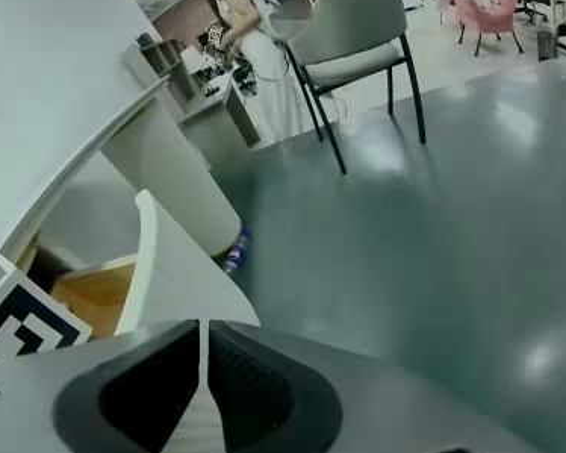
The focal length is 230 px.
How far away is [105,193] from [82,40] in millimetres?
987

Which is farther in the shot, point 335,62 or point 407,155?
point 407,155

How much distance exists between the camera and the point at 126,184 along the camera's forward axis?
3.161 ft

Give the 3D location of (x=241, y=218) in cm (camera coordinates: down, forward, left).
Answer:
(-3.8, 119.2, 21.3)

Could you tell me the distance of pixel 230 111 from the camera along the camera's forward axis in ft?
5.601

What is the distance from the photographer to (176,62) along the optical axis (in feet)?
4.847

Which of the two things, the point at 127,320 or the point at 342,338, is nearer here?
the point at 127,320

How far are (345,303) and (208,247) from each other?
0.596 meters

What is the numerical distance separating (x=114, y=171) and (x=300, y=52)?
1003mm

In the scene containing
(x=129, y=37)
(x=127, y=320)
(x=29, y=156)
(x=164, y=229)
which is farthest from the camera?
(x=129, y=37)

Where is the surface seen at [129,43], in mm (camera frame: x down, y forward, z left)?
(-1379, 1126, 1026)

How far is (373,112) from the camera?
1.387 m

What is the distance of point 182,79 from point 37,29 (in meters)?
1.162

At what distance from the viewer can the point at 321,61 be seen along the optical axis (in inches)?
30.06

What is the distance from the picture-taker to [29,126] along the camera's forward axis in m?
0.478

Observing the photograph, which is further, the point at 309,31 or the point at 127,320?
the point at 309,31

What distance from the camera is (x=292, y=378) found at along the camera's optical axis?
0.219 feet

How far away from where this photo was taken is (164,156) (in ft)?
2.257

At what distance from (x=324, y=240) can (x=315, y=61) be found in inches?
27.18

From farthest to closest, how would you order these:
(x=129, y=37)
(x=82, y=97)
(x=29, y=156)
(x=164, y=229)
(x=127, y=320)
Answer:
1. (x=129, y=37)
2. (x=82, y=97)
3. (x=29, y=156)
4. (x=164, y=229)
5. (x=127, y=320)

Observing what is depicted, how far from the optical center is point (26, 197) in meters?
0.467

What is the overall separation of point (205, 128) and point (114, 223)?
0.953 metres

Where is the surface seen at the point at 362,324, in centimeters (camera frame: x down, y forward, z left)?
(30.6, 73.3, -26.2)
